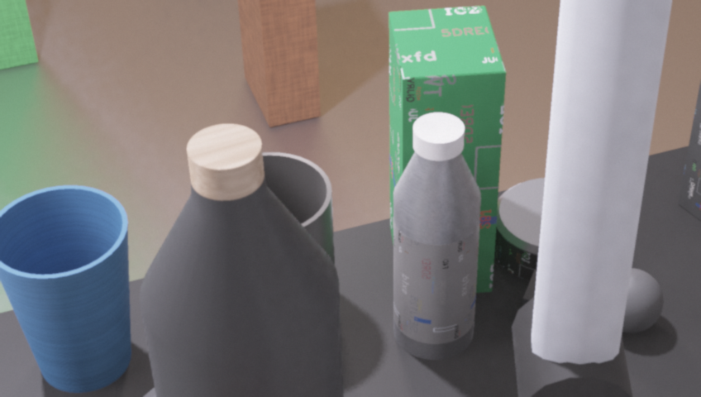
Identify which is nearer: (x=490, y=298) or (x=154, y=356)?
(x=154, y=356)

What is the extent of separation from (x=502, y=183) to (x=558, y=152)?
5.915ft

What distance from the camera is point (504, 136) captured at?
249.7 centimetres

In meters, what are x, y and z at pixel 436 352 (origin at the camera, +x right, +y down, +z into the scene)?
(0.057, 0.101, 0.840)

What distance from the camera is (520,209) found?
905 millimetres

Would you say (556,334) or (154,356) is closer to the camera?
(154,356)

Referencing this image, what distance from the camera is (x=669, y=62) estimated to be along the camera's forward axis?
2.681 metres

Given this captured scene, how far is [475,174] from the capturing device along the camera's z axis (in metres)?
0.822

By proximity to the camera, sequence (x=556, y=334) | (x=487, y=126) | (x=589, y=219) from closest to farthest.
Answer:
(x=589, y=219), (x=556, y=334), (x=487, y=126)

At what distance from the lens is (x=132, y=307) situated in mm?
889

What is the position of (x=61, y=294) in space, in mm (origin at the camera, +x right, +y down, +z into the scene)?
(-171, 57, 758)

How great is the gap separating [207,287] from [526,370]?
228 millimetres

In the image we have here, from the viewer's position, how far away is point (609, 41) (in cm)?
54.2

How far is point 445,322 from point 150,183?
5.423ft

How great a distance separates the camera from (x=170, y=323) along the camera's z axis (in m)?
0.538

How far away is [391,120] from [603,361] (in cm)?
26.3

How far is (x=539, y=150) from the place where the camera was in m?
2.462

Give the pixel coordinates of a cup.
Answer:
(75, 303)
